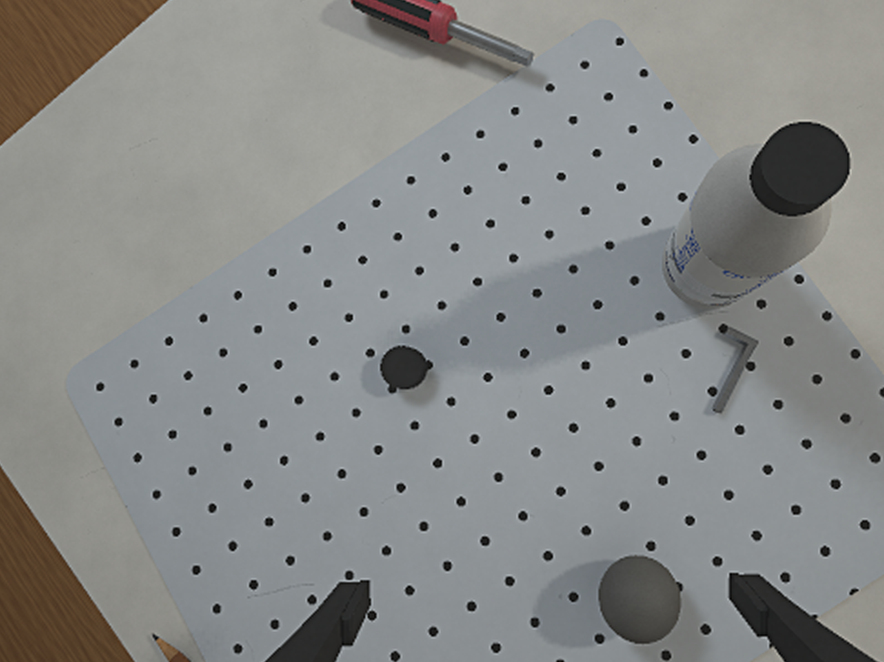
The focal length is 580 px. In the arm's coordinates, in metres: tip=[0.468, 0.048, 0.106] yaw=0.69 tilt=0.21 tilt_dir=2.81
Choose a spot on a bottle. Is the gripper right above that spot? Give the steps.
Bottle: pixel (755, 215)
Spot straight below the gripper: (564, 480)
Offset right in the image: about 0.077 m
Offset up in the image: about 0.114 m
Image right, in the arm's axes = (cos(yaw), sin(yaw)) = (cos(0.69), sin(0.69)) = (0.771, 0.637)
Image up, in the arm's axes = (-sin(yaw), cos(yaw)) = (-0.637, 0.771)
Move = offset right * image right + offset up * image up = 0.077 * (0.771, 0.637) + 0.114 * (-0.637, 0.771) = (-0.013, 0.137) m
Target = tip + move = (0.468, 0.048) + (-0.013, 0.137) = (0.455, 0.185) m
Length of the move = sqrt((-0.013)^2 + 0.137^2) = 0.138 m
Lined up (within 0.02 m)? 0.138 >= 0.02, so no
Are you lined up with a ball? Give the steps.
Ball: pixel (639, 599)
Spot straight below the gripper: (564, 480)
Offset right in the image: about 0.036 m
Offset up in the image: about -0.053 m
Image right, in the arm's axes = (cos(yaw), sin(yaw)) = (cos(0.69), sin(0.69)) = (0.771, 0.637)
Image up, in the arm's axes = (-sin(yaw), cos(yaw)) = (-0.637, 0.771)
Move = offset right * image right + offset up * image up = 0.036 * (0.771, 0.637) + (-0.053) * (-0.637, 0.771) = (0.062, -0.018) m
Target = tip + move = (0.468, 0.048) + (0.062, -0.018) = (0.530, 0.030) m
Length of the move = sqrt(0.062^2 + (-0.018)^2) = 0.065 m
Lined up (within 0.02 m)? 0.065 >= 0.02, so no
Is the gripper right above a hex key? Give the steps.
Hex key: pixel (735, 368)
Spot straight below the gripper: (564, 480)
Offset right in the image: about 0.099 m
Offset up in the image: about 0.062 m
Image right, in the arm's axes = (cos(yaw), sin(yaw)) = (cos(0.69), sin(0.69)) = (0.771, 0.637)
Image up, in the arm's axes = (-sin(yaw), cos(yaw)) = (-0.637, 0.771)
Move = offset right * image right + offset up * image up = 0.099 * (0.771, 0.637) + 0.062 * (-0.637, 0.771) = (0.037, 0.111) m
Target = tip + move = (0.468, 0.048) + (0.037, 0.111) = (0.505, 0.159) m
Length of the move = sqrt(0.037^2 + 0.111^2) = 0.117 m
Lined up (within 0.02 m)? 0.117 >= 0.02, so no
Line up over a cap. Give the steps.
Cap: pixel (404, 368)
Spot straight below the gripper: (564, 480)
Offset right in the image: about -0.092 m
Offset up in the image: about 0.066 m
Image right, in the arm's axes = (cos(yaw), sin(yaw)) = (cos(0.69), sin(0.69)) = (0.771, 0.637)
Image up, in the arm's axes = (-sin(yaw), cos(yaw)) = (-0.637, 0.771)
Move = offset right * image right + offset up * image up = -0.092 * (0.771, 0.637) + 0.066 * (-0.637, 0.771) = (-0.113, -0.008) m
Target = tip + move = (0.468, 0.048) + (-0.113, -0.008) = (0.355, 0.040) m
Length of the move = sqrt((-0.113)^2 + (-0.008)^2) = 0.113 m
Lined up to begin with (within 0.02 m)? 0.113 >= 0.02, so no
